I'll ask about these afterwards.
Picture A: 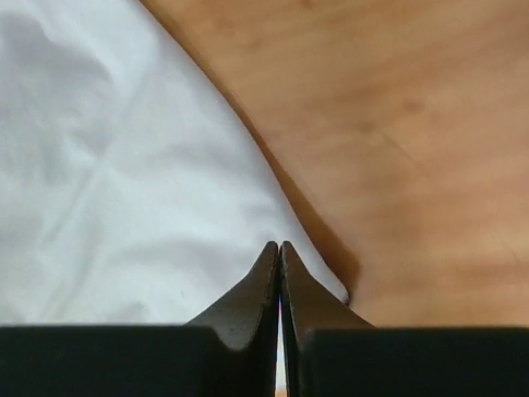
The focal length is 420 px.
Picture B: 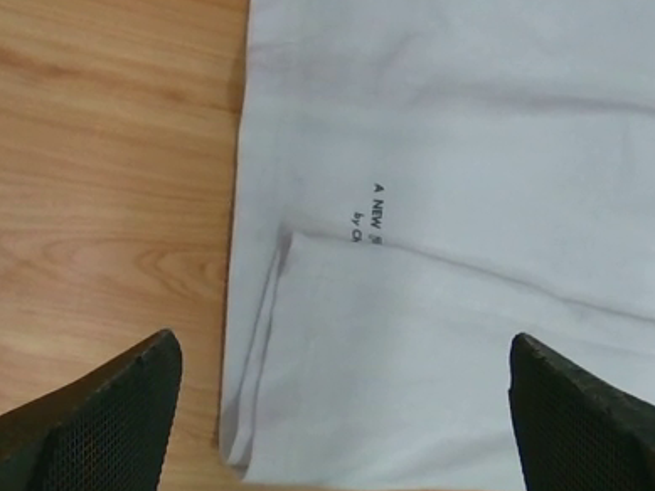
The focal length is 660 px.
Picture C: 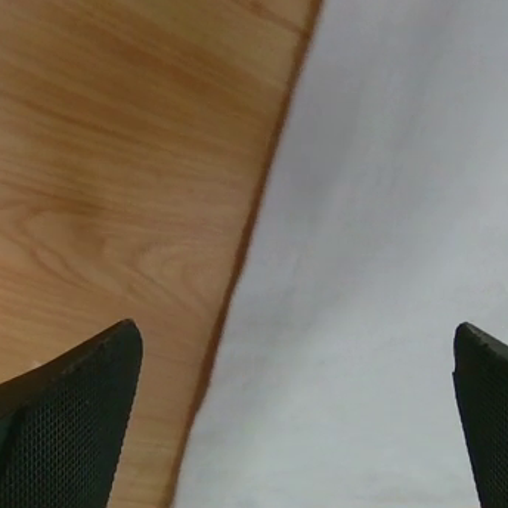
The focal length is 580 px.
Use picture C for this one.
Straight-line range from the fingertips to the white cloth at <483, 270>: eleven centimetres.
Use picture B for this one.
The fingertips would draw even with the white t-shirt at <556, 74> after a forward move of twenty-five centimetres.
